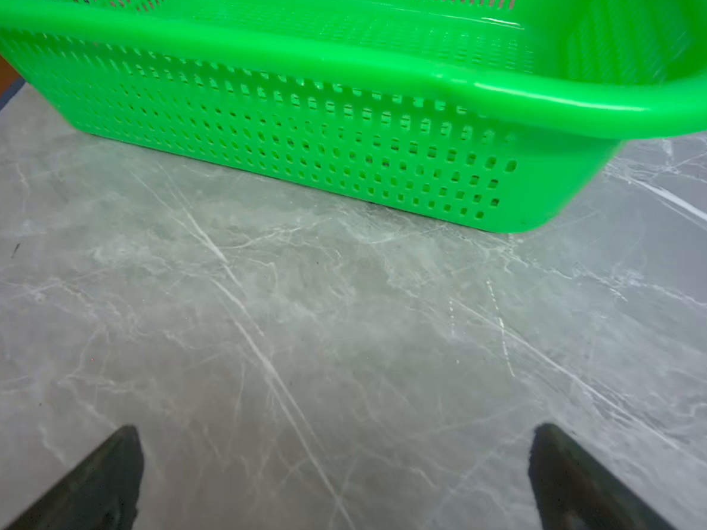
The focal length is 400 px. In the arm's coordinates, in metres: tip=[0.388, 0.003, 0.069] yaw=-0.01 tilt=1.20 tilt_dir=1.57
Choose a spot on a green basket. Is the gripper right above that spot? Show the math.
Green basket: pixel (276, 54)
Spot straight below the gripper: (339, 498)
Error right in the picture ≈ -0.017 m
Error up in the picture ≈ 0.092 m
Picture right, in the arm's axes = (cos(yaw), sin(yaw)) = (cos(-0.01), sin(-0.01)) = (1.000, -0.010)
Picture up, in the arm's axes = (-sin(yaw), cos(yaw)) = (0.010, 1.000)
Move = error right × picture right + error up × picture up = -0.017 × (1.000, -0.010) + 0.092 × (0.010, 1.000) = (-0.016, 0.092) m
New position = tip + move = (0.388, 0.003) + (-0.016, 0.092) = (0.372, 0.095) m
Length of the move = √((-0.016)² + 0.092²) = 0.093 m
Lined up (within 0.02 m)? 0.093 ≥ 0.02, so no
